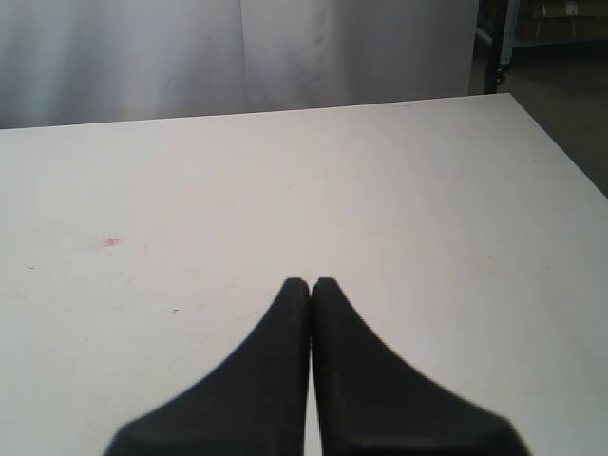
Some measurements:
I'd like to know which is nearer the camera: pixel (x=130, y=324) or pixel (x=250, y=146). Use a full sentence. Of pixel (x=130, y=324) and pixel (x=250, y=146), the camera is closer to pixel (x=130, y=324).
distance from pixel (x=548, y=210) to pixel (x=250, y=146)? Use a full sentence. The actual distance between pixel (x=548, y=210) and pixel (x=250, y=146) is close to 34.4cm.
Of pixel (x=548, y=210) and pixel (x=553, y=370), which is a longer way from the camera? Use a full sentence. In terms of distance to the camera, between pixel (x=548, y=210) and pixel (x=553, y=370) the larger belongs to pixel (x=548, y=210).
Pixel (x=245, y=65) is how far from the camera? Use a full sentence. Pixel (x=245, y=65) has a depth from the camera of 77.2cm.
